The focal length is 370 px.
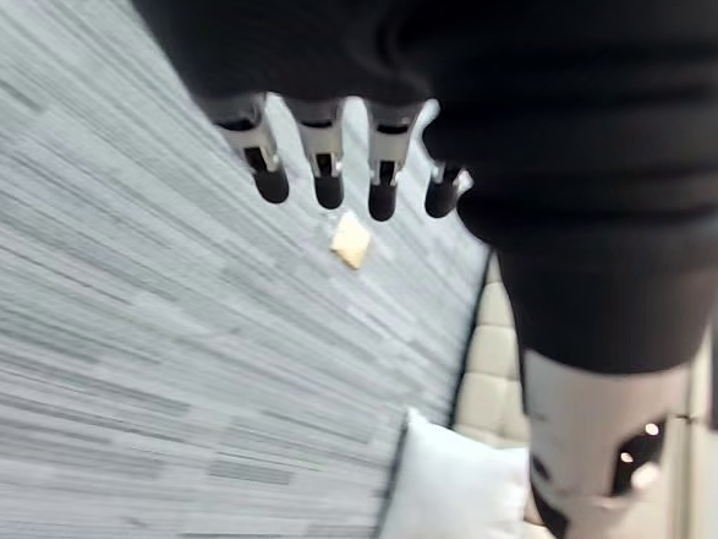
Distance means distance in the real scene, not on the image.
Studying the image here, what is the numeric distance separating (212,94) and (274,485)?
817mm

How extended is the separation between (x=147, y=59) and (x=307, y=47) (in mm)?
655

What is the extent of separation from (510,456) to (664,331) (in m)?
1.061

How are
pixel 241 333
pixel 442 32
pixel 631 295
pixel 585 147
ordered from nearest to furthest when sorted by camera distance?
1. pixel 442 32
2. pixel 585 147
3. pixel 631 295
4. pixel 241 333

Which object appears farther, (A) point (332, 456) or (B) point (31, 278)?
(A) point (332, 456)

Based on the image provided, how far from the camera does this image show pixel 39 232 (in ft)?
1.635

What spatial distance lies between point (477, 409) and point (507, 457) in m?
0.243

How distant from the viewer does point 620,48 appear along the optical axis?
0.078 meters

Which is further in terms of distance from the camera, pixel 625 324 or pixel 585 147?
pixel 625 324

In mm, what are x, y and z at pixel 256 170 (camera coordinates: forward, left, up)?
(183, 50, 48)

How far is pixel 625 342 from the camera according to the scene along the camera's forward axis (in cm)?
13.1

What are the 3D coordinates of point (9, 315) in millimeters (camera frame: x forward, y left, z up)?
(477, 433, -57)

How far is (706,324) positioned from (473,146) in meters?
0.130

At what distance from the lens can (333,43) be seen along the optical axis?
72 millimetres

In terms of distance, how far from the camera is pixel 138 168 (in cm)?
57.8

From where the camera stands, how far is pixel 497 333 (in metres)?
1.345

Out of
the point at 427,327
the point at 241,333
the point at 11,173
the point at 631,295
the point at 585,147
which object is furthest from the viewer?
the point at 427,327

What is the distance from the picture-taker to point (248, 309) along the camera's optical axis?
705 millimetres

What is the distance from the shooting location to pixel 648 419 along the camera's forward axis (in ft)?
0.502

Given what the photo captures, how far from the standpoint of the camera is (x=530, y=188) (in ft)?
0.360

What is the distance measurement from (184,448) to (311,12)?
2.328ft

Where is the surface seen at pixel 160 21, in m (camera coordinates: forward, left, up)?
(0.111, 0.057, 0.071)

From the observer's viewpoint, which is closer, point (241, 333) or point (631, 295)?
point (631, 295)
